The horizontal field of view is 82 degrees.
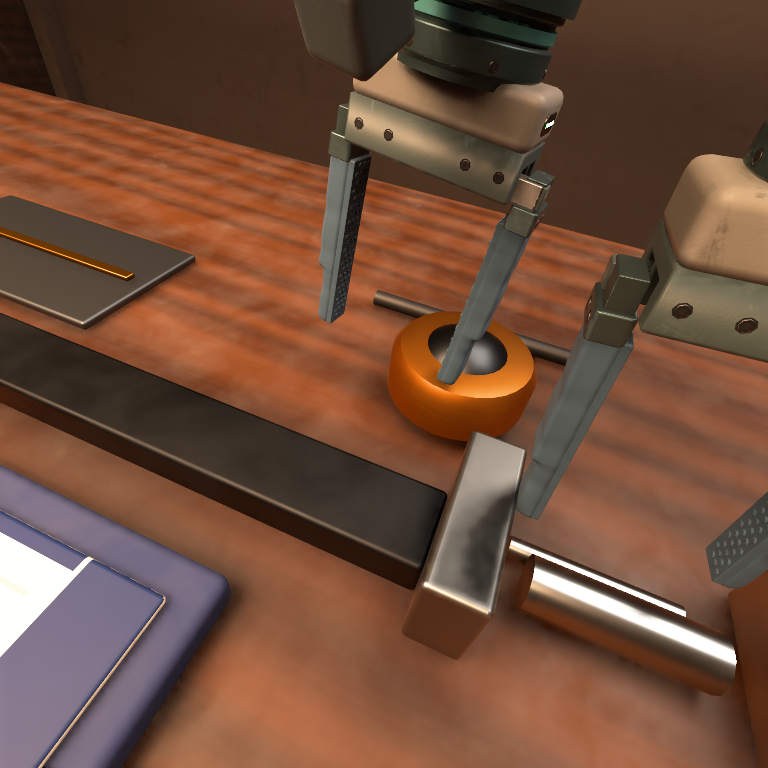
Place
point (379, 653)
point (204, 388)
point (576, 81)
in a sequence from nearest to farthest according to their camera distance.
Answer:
point (379, 653) → point (204, 388) → point (576, 81)

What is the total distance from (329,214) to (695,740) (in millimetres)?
303

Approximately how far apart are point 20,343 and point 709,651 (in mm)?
417

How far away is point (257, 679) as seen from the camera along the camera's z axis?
0.631 feet

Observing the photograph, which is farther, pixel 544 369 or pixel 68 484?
pixel 544 369

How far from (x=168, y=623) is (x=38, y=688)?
0.044 metres

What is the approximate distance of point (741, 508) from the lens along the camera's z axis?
28.7cm

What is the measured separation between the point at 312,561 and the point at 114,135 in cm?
73.3

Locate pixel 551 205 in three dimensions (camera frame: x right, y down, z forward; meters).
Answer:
(0.488, -0.520, 1.278)

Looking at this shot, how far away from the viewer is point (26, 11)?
4.744ft

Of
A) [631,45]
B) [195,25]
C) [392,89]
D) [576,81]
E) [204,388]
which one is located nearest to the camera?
[392,89]

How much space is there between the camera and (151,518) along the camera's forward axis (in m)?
0.239

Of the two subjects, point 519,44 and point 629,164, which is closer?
point 519,44

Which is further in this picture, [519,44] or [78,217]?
[78,217]

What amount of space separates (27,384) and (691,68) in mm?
1369

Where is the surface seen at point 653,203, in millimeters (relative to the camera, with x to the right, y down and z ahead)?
(725, -486, 1181)

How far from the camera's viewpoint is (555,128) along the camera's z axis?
115.9 cm

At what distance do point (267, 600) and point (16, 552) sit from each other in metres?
0.112

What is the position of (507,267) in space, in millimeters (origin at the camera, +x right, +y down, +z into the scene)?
(58, -55, 207)

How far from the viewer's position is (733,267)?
10.5 cm

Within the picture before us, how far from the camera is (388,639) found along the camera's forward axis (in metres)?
0.209

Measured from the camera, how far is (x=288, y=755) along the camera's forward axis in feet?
0.575

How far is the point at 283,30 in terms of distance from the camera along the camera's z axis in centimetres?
125.9
